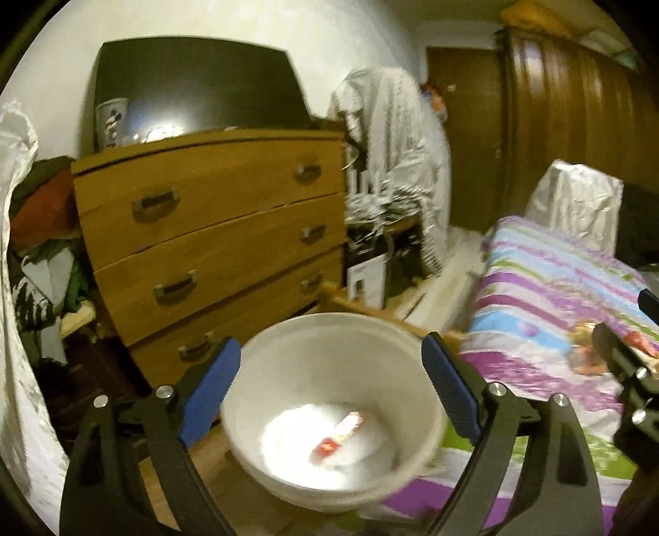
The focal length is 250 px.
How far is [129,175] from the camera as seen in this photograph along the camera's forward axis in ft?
1.09

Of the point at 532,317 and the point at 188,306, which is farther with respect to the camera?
the point at 188,306

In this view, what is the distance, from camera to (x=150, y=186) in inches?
14.77

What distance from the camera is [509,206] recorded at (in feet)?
5.61

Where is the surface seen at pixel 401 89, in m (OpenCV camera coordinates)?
(0.399, -1.053, 1.133)

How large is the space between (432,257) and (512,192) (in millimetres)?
1109

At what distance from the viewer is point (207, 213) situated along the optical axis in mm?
501

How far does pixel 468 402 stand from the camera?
0.07m

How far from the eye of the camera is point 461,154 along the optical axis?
2.17 meters

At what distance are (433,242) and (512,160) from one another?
50.21 inches

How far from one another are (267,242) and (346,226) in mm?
357

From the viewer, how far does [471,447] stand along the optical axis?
7.18 inches

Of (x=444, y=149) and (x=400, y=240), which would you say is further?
(x=444, y=149)

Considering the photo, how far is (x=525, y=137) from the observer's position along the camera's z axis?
1.38 meters

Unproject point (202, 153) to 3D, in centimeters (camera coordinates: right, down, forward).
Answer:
(-27.5, -25.3, 44.1)

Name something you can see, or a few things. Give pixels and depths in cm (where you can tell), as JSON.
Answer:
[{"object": "dark screen", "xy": [197, 83], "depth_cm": 55.8}, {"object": "dark wooden wardrobe", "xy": [577, 123]}, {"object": "brown door", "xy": [465, 136], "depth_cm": 207.6}, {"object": "wall", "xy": [338, 37]}, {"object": "wooden dresser", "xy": [214, 230], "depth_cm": 52.4}]

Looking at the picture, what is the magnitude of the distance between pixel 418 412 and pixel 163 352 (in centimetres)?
55.7

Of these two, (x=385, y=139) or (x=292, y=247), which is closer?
(x=292, y=247)
